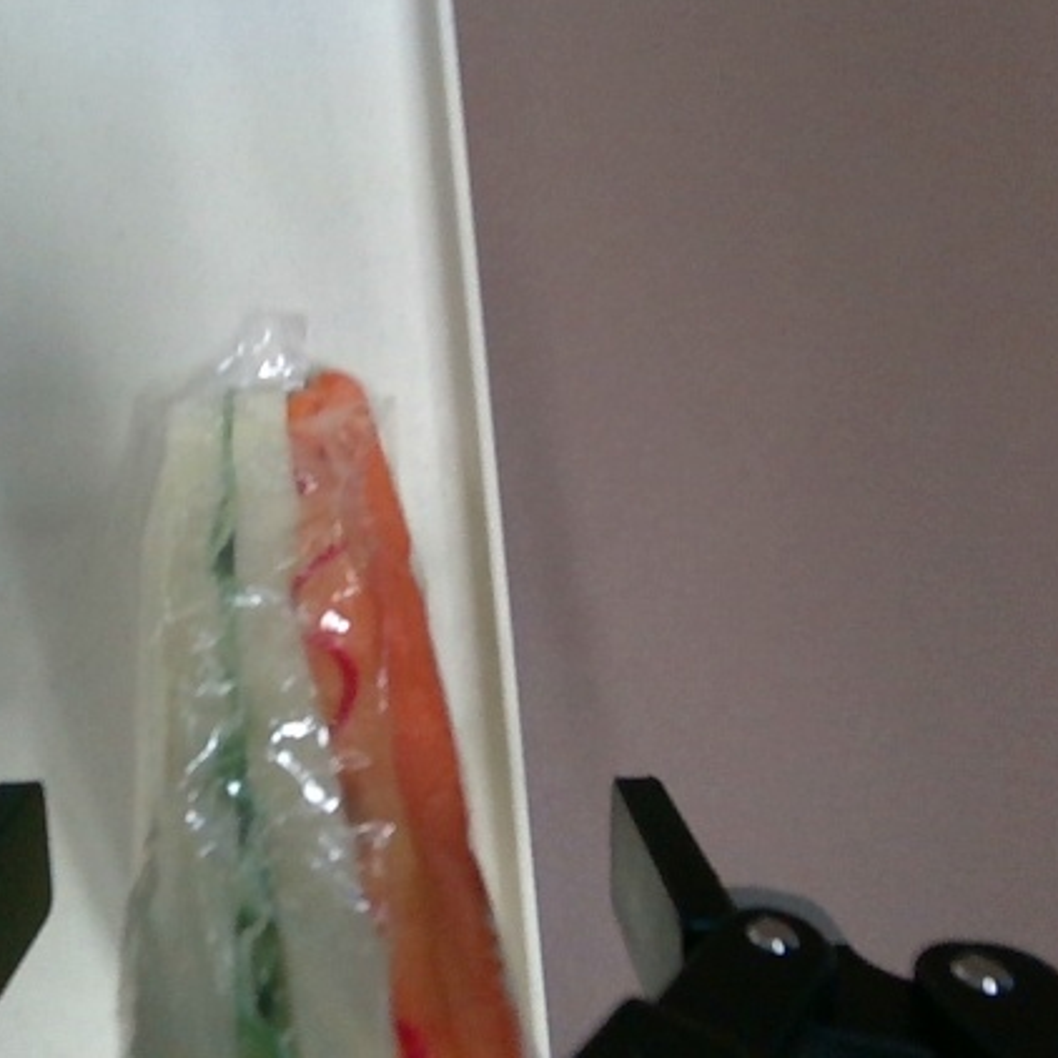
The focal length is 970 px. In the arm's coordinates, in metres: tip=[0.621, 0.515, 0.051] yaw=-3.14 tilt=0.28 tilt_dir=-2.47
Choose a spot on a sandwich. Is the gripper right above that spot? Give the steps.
Sandwich: pixel (302, 733)
Going straight down, the gripper lands at: (339, 789)
Error right in the picture ~ -0.007 m
Error up in the picture ~ 0.012 m
Picture right, in the arm's axes = (cos(yaw), sin(yaw)) = (cos(-3.14), sin(-3.14)) = (-1.000, -0.002)
Picture up, in the arm's axes = (-sin(yaw), cos(yaw)) = (0.002, -1.000)
Move = error right * picture right + error up * picture up = -0.007 * (-1.000, -0.002) + 0.012 * (0.002, -1.000) = (0.007, -0.012) m
Target = tip + move = (0.621, 0.515) + (0.007, -0.012) = (0.628, 0.503) m
Distance to move = sqrt(0.007**2 + (-0.012)**2) = 0.014 m
Lined up (within 0.02 m)? 0.014 < 0.02, so yes
